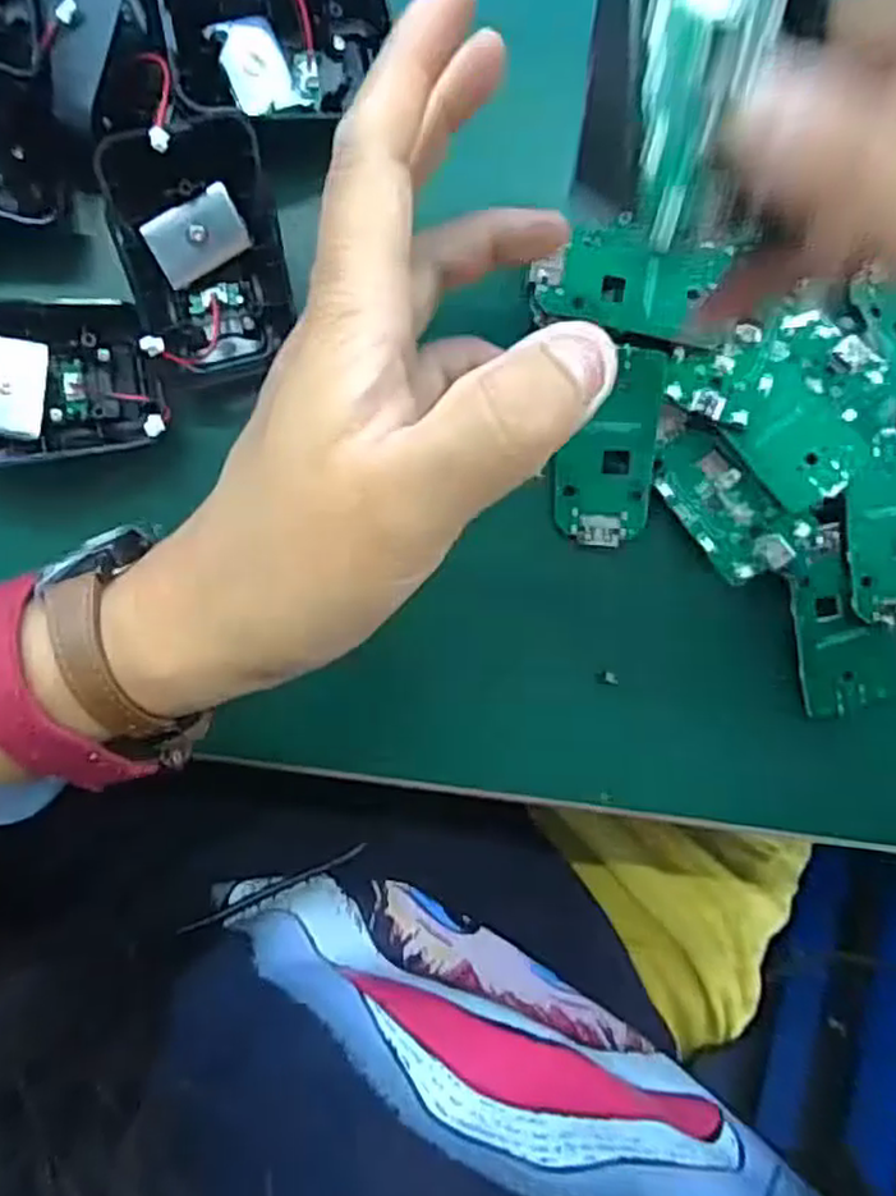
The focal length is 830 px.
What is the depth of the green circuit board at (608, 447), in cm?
26.6
